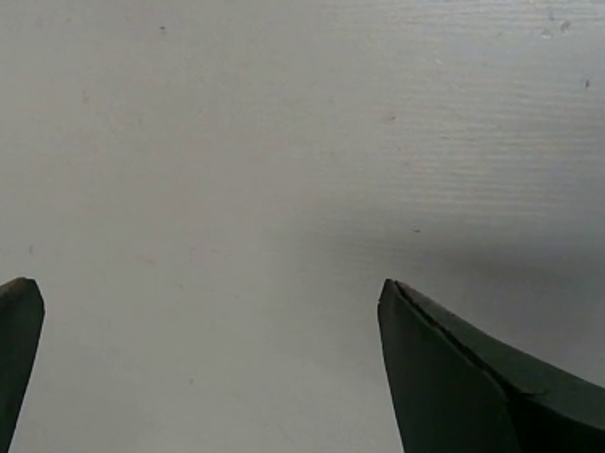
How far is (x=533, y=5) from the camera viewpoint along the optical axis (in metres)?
0.249

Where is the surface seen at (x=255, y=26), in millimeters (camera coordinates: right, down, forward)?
(-23, -95, 299)

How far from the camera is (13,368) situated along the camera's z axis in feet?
0.413

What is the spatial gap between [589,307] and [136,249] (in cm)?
24.0

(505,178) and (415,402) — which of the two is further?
(505,178)

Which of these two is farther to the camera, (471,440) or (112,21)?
(112,21)

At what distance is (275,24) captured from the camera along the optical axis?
29.5cm

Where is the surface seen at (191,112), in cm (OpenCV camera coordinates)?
(-5.9, -6.0, 32.7)

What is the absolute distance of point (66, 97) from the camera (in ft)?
1.187

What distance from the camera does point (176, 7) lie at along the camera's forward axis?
0.314 meters

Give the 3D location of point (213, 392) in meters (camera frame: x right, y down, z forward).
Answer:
(-0.054, 0.100, 0.377)

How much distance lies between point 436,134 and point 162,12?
153 millimetres

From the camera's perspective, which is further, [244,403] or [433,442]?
[244,403]

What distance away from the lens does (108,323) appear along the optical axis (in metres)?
0.401

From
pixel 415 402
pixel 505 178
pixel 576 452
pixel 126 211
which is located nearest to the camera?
pixel 576 452

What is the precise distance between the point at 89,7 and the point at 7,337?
266 millimetres

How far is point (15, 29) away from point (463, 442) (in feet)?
1.195

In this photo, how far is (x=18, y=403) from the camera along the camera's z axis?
127 millimetres

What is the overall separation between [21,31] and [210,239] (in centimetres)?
17.3

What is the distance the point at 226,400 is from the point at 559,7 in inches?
10.51

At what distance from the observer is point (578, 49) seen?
0.247 meters

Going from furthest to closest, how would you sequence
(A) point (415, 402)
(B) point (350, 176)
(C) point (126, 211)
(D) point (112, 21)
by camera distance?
1. (C) point (126, 211)
2. (D) point (112, 21)
3. (B) point (350, 176)
4. (A) point (415, 402)

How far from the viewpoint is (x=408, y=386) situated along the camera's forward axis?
0.429 feet
